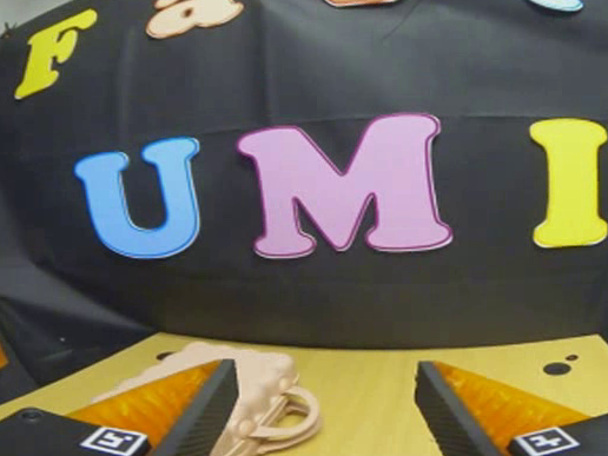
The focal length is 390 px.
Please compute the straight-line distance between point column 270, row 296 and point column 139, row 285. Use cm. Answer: 32.7 centimeters
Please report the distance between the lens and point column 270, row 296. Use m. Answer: 0.745 meters
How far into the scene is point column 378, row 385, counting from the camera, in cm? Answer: 62.8 centimeters
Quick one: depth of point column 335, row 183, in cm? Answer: 66.3 centimeters
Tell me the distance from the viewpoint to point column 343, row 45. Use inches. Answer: 24.4 inches
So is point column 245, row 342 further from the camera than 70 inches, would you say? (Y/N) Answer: N
